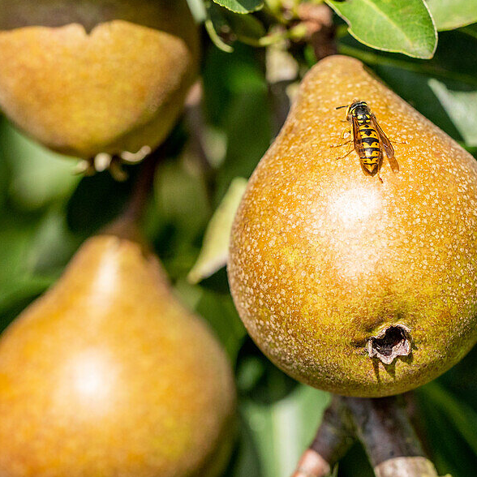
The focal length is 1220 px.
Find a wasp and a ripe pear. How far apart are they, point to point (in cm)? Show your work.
Wasp: at (368, 138), depth ≈ 24.0 cm
Ripe pear: at (365, 246), depth ≈ 23.6 cm
Difference across the image ≈ 2.1 cm
Depth difference = 24.0 - 23.6 = 0.4 cm
Straight-line distance = √(difference across the image² + depth difference²) = √(2.1² + 0.4²) = 2.1 cm
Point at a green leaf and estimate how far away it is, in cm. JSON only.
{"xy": [467, 89], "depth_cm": 28.6}
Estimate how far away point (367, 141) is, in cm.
24.0
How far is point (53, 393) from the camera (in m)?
0.29
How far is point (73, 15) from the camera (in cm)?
27.4
